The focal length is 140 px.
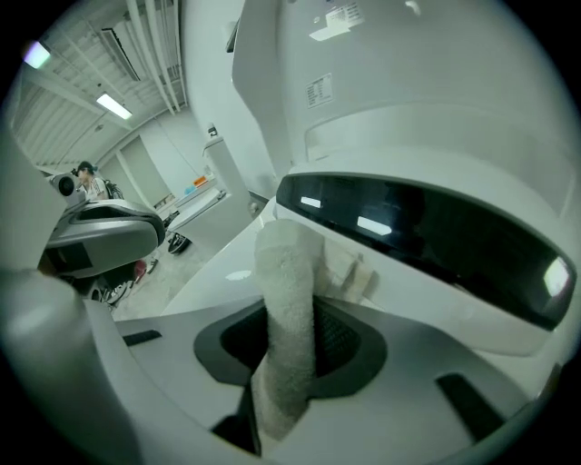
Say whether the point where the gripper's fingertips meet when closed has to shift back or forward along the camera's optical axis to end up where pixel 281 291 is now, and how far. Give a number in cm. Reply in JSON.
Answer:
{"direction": "back", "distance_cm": 1.8}

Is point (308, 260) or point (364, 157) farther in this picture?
point (364, 157)

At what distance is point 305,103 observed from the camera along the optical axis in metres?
0.153

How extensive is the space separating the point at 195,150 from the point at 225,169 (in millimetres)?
2841

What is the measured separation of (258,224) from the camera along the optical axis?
0.209 metres

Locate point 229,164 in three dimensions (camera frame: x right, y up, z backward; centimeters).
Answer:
(-35.9, 37.7, -70.9)

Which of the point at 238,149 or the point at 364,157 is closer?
the point at 364,157

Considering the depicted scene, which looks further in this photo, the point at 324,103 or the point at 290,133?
the point at 290,133

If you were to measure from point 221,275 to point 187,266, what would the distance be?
1208 millimetres

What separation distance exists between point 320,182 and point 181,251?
170.9cm

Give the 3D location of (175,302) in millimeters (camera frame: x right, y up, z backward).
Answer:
(-178, -112, -158)

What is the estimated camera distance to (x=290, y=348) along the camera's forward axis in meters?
0.076

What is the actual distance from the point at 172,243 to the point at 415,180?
2.008m

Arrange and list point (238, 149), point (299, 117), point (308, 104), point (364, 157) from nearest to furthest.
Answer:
point (364, 157), point (308, 104), point (299, 117), point (238, 149)

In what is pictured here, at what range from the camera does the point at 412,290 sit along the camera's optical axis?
0.205ft

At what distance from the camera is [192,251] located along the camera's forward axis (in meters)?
1.191

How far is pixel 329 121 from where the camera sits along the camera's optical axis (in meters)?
0.145

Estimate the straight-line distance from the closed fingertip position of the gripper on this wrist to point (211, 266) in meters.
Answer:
0.142

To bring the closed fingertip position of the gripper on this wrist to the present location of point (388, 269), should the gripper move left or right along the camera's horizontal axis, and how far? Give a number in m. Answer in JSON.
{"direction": "right", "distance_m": 0.068}

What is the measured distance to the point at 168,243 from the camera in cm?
154.6

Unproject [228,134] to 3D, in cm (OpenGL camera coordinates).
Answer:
(-62.9, 95.2, -113.6)

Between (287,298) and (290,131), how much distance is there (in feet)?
0.778

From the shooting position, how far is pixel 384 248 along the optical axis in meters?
0.076

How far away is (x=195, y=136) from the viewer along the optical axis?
7.403 feet

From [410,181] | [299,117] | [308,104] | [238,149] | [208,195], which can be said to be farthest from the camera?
[238,149]

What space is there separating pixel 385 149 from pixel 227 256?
24.5 centimetres

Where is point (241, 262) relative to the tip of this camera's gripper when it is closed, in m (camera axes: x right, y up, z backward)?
(-0.060, 0.009, -0.071)
